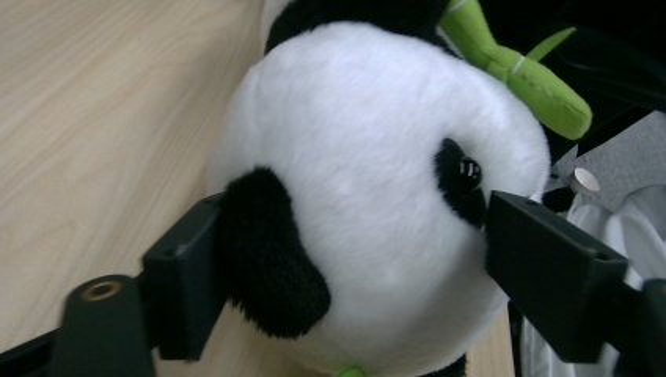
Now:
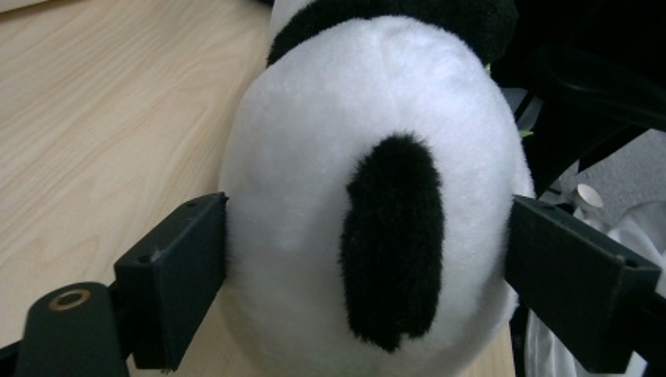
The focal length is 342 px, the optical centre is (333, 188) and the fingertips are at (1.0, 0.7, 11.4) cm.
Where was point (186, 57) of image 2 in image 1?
[170, 30]
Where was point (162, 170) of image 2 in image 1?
[144, 151]
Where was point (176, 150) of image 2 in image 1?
[159, 129]
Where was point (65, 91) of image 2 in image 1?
[37, 64]
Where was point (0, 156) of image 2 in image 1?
out of view
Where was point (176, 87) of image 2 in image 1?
[159, 62]
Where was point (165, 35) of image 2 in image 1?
[148, 5]
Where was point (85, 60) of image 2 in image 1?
[60, 31]
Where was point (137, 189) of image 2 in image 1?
[116, 171]
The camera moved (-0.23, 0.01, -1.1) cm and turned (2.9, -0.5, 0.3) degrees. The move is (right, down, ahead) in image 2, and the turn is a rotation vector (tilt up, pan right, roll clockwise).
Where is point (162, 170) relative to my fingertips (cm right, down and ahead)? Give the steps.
Match in image 1: (144, 151)
Lens distortion: small
Corrected for the turn = (144, 151) rotated by (-2.9, 0.5, -0.3) degrees = (148, 170)
Parallax in x = 148 − 162 = -14 px
Pixels from centre = 148 − 333 = -185 px
Depth = (focal length × move right − pixels from centre × move ahead) ÷ parallax = (342 × (-0.23) − (-185) × (-1.1)) ÷ (-14) = (-78.66 − 203.5) ÷ (-14) = -282.16 ÷ (-14) = 20.2 cm
Right of the camera = (x − centre x) × depth ÷ focal length = (162 − 333) × 20.2 ÷ 342 = -10.1 cm
Down from the camera = (y − centre y) × depth ÷ focal length = (170 − 188) × 20.2 ÷ 342 = -1.1 cm
Offset = (right, down, depth) − fingertips = (-10.1, -1.1, 20.2) − (1.0, 0.7, 11.4) = (-11.1, -1.8, 8.8) cm
Between the fingers? no
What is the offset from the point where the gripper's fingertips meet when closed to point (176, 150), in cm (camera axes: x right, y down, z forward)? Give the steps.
Match in image 1: (159, 129)
Lens distortion: small
Corrected for the turn = (159, 129) rotated by (-2.9, 0.5, -0.3) degrees = (164, 148)
Parallax in x = 164 − 176 = -12 px
Pixels from centre = 164 − 333 = -169 px
Depth = (focal length × move right − pixels from centre × move ahead) ÷ parallax = (342 × (-0.23) − (-169) × (-1.1)) ÷ (-12) = (-78.66 − 185.9) ÷ (-12) = -264.56 ÷ (-12) = 22.0 cm
Right of the camera = (x − centre x) × depth ÷ focal length = (176 − 333) × 22.0 ÷ 342 = -10.1 cm
Down from the camera = (y − centre y) × depth ÷ focal length = (150 − 188) × 22.0 ÷ 342 = -2.4 cm
Offset = (right, down, depth) − fingertips = (-10.1, -2.4, 22.0) − (1.0, 0.7, 11.4) = (-11.1, -3.1, 10.6) cm
Between the fingers? no
